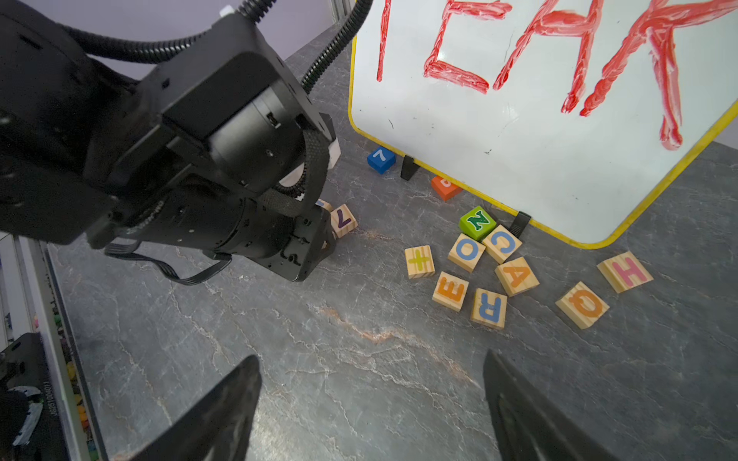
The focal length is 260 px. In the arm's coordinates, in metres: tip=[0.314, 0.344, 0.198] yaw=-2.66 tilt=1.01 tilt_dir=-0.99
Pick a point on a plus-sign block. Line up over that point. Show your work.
Plus-sign block: pixel (419, 258)
Spot straight below the gripper: (399, 384)
Error right in the picture: about 0.029 m
Error up in the picture: about 0.116 m
Picture right, in the arm's axes = (cos(yaw), sin(yaw)) = (cos(-2.66), sin(-2.66)) = (-0.886, -0.463)
Picture up, in the arm's axes = (-sin(yaw), cos(yaw)) = (0.463, -0.886)
Move = error right * picture right + error up * picture up = 0.029 * (-0.886, -0.463) + 0.116 * (0.463, -0.886) = (0.028, -0.116) m
New position = tip + move = (0.314, 0.344) + (0.028, -0.116) = (0.342, 0.228) m
Distance to move = sqrt(0.028^2 + (-0.116)^2) = 0.119 m
Lined up already (within 0.02 m)? 0.119 >= 0.02, so no
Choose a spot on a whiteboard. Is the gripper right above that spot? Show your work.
Whiteboard: pixel (572, 168)
Spot straight below the gripper: (399, 384)
Error right in the picture: about 0.175 m
Error up in the picture: about 0.165 m
Picture right, in the arm's axes = (cos(yaw), sin(yaw)) = (cos(-2.66), sin(-2.66)) = (-0.886, -0.463)
Picture up, in the arm's axes = (-sin(yaw), cos(yaw)) = (0.463, -0.886)
Move = error right * picture right + error up * picture up = 0.175 * (-0.886, -0.463) + 0.165 * (0.463, -0.886) = (-0.079, -0.227) m
New position = tip + move = (0.314, 0.344) + (-0.079, -0.227) = (0.235, 0.117) m
Distance to move = sqrt((-0.079)^2 + (-0.227)^2) = 0.240 m
Lined up (within 0.02 m)? 0.240 >= 0.02, so no
